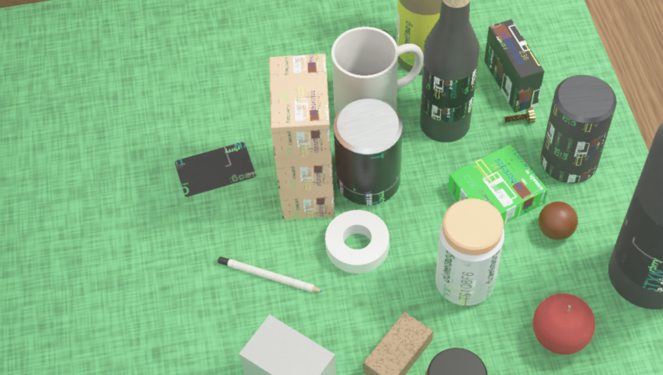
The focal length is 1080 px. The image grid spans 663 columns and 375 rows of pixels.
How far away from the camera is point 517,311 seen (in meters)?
1.147

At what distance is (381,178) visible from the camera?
1.181m

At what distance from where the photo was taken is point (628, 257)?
43.26 inches

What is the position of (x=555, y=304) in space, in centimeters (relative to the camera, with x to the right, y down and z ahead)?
(22.6, 11.8, 108.8)

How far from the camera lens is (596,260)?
1178mm

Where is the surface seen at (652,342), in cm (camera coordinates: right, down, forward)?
(33.3, 16.1, 112.2)

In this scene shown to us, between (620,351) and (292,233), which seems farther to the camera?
(292,233)

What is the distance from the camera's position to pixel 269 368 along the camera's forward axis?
103.4cm

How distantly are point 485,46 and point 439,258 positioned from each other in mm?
355

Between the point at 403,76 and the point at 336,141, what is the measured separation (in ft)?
0.692

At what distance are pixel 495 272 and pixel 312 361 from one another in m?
0.217

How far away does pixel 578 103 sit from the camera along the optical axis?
1144 millimetres

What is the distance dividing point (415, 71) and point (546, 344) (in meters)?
0.371

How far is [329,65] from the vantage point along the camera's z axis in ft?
4.407

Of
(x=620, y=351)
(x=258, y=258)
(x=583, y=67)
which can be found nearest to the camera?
(x=620, y=351)

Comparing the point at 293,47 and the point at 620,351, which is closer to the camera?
the point at 620,351

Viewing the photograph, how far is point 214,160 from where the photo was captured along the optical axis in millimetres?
1268
